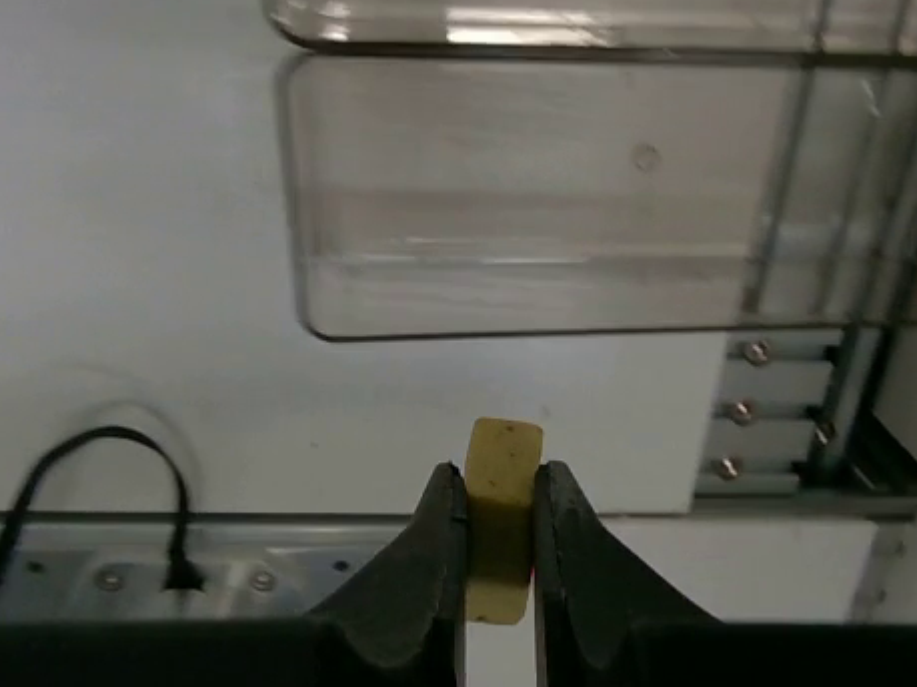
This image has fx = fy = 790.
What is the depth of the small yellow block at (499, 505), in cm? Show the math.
True size ≈ 3.5 cm
Endpoints: (489, 621), (507, 421)
Size in the image = √((507 - 489)² + (621 - 421)²) = 201 px
Depth = focal length · true size / size in the image = 790 · 3.5 / 201 = 13.8 cm
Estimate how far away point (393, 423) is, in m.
0.31
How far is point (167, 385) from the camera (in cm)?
29.1
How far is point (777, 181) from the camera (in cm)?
28.5
